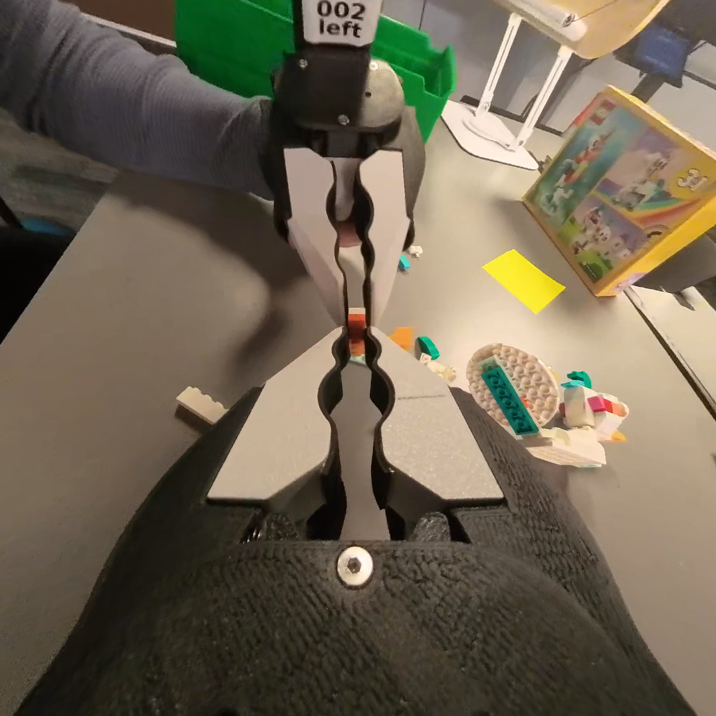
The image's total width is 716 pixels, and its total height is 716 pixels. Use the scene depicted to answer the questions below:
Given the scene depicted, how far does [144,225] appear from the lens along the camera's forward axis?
24.0 cm

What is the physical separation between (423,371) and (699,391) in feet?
1.332

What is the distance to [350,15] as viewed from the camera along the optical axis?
0.150 m

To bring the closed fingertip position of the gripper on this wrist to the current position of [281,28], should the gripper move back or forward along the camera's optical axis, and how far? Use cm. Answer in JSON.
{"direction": "forward", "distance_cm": 14.4}

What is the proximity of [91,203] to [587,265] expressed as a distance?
154.8 cm

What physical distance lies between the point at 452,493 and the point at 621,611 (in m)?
0.030

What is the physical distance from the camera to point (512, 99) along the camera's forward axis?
2.128 metres

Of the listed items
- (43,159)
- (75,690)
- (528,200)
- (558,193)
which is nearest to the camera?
(75,690)

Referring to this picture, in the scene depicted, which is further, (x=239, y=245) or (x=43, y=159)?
(x=43, y=159)

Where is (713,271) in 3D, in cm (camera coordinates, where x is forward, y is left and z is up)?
(41.3, -48.9, 11.9)

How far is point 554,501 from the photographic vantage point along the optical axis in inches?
2.51

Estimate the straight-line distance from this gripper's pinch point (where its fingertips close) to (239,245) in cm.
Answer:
16.7

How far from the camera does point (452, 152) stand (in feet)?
1.608

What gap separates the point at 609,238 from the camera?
13.74 inches

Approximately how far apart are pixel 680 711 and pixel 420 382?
7.4 centimetres

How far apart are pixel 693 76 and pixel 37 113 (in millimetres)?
4053

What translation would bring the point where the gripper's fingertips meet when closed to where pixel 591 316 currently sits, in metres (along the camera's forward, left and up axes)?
(0.190, -0.268, 0.034)

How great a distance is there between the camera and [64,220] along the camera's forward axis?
41.37 inches

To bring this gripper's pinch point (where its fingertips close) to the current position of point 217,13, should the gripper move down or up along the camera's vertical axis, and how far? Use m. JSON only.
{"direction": "up", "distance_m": 0.319}

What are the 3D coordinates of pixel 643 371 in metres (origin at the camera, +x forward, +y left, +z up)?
(0.315, -0.299, -0.014)

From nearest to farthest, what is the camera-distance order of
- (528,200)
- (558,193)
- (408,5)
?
(558,193) < (528,200) < (408,5)

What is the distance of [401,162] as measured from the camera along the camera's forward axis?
0.169 meters

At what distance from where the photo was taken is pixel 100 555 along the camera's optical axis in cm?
13.4

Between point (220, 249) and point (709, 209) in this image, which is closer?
point (220, 249)

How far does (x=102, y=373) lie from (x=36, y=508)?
71 millimetres

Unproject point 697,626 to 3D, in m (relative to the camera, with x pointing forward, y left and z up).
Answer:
(0.188, -0.213, -0.168)

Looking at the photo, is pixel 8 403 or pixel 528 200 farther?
pixel 528 200
